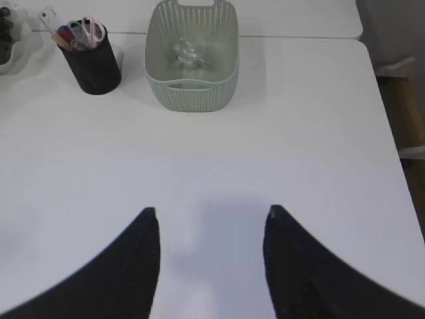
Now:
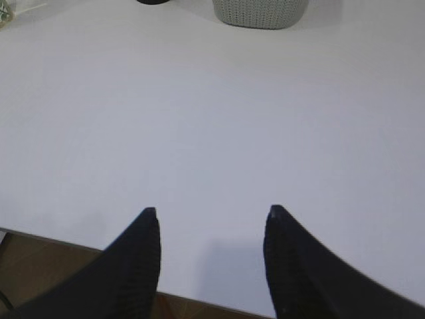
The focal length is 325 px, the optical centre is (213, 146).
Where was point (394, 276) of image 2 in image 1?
out of view
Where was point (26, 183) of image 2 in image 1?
[13, 299]
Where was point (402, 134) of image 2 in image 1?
[318, 203]
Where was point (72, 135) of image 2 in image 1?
[45, 244]
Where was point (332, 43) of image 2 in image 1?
[259, 120]
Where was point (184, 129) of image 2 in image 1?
hidden
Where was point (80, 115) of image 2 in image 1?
[49, 223]
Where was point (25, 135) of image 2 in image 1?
[2, 251]
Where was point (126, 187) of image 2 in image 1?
hidden
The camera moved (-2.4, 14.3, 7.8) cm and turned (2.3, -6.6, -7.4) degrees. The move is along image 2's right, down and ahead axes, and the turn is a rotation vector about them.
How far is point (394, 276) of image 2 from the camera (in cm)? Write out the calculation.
Same point in image 1: out of view, so can't triangulate
Estimated depth ≈ 30.6 cm
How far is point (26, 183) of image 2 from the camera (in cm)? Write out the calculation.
Same point in image 1: (13, 299)
Lens distortion: small
With the camera's turn undone = (13, 299) rotated by (-2.3, 6.6, 7.4) degrees = (41, 281)
Disparity in y = 281 − 183 = 98 px
Pixels from centre = 281 − 146 = 135 px
Depth = (focal length × move down − pixels from centre × move ahead) / disparity = (325 × 14.3 − 135 × 7.8) / 98 = (4647.5 − 1053) / 98 = 3594.5 / 98 = 36.7 cm
